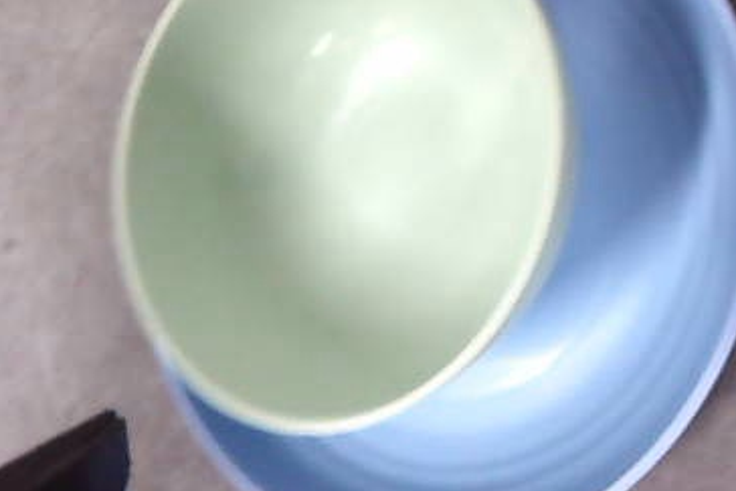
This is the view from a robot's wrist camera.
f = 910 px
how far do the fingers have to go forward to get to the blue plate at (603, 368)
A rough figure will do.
11 centimetres

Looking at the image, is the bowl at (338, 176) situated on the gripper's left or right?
left

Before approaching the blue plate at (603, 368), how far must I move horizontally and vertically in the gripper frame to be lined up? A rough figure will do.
right: 4 centimetres, down: 5 centimetres

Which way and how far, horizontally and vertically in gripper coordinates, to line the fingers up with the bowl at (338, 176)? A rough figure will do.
left: 4 centimetres, down: 2 centimetres

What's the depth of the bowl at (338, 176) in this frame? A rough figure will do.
29 centimetres

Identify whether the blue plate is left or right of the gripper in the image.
right

